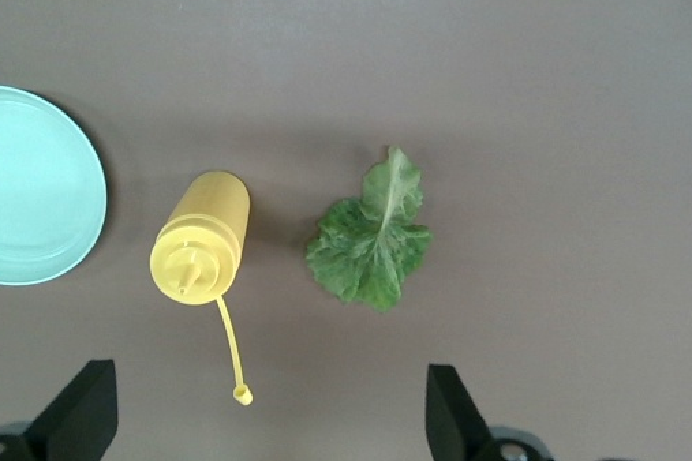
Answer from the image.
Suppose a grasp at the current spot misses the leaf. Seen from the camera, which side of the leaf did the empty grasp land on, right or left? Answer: left
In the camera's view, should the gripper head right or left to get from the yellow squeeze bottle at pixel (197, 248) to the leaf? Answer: right
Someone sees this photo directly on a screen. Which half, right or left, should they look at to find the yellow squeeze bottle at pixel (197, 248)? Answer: left
